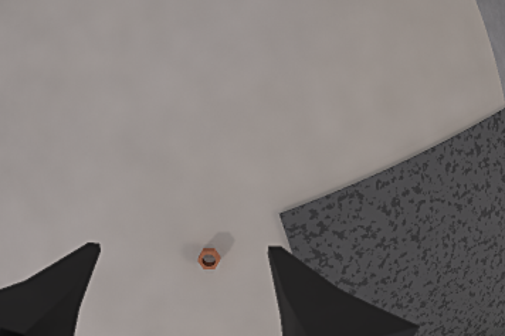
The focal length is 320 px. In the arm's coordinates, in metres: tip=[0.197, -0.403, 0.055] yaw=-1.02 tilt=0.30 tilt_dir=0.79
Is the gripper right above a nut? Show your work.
Nut: at (209, 264)
Where the gripper would land: (203, 200)
Offset right in the image ≈ 0.003 m
Offset up in the image ≈ -0.044 m
Image right, in the arm's axes = (cos(yaw), sin(yaw)) = (cos(-1.02), sin(-1.02)) = (0.523, -0.852)
Image up, in the arm's axes = (-sin(yaw), cos(yaw)) = (0.852, 0.523)
Move = offset right × image right + offset up × image up = 0.003 × (0.523, -0.852) + (-0.044) × (0.852, 0.523) = (-0.036, -0.026) m
Target = tip + move = (0.197, -0.403) + (-0.036, -0.026) = (0.161, -0.429) m
Distance to move = √((-0.036)² + (-0.026)²) = 0.044 m
Lined up (within 0.02 m)? 0.044 ≥ 0.02, so no
